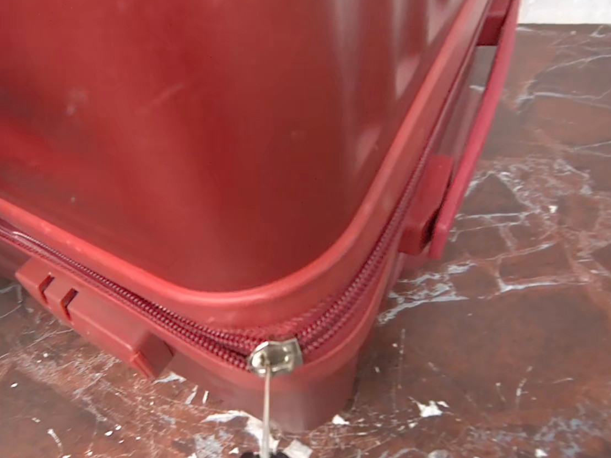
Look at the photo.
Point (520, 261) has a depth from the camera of 10 inches.
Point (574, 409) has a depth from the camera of 8 inches.
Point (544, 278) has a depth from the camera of 10 inches.
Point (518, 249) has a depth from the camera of 11 inches.
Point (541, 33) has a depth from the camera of 16 inches.
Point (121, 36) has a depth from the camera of 2 inches.
